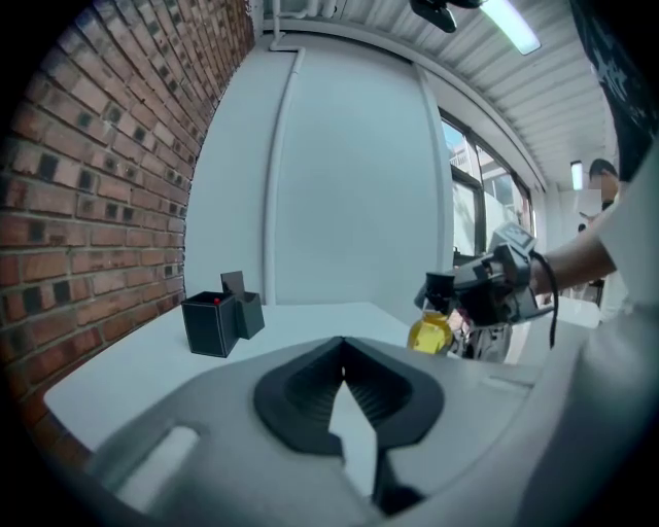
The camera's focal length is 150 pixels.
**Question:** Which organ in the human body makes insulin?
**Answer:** The pancreas

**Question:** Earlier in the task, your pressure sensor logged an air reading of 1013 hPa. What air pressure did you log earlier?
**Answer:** 1013 hPa

**Question:** What's the distance to the spot at pixel <282, 121> from the camera position?
**Answer:** Approx. 53.6 centimeters

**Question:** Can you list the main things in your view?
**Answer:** Brick wall, white table, black box, gripper, window, person's arm, ceiling lights

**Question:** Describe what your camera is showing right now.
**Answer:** A fisheye view past a gripper shows a dark box on a white table beside a brick wall, with a person's arm and a handheld device holding something yellow on the right.

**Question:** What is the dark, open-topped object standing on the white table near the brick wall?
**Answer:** A black box

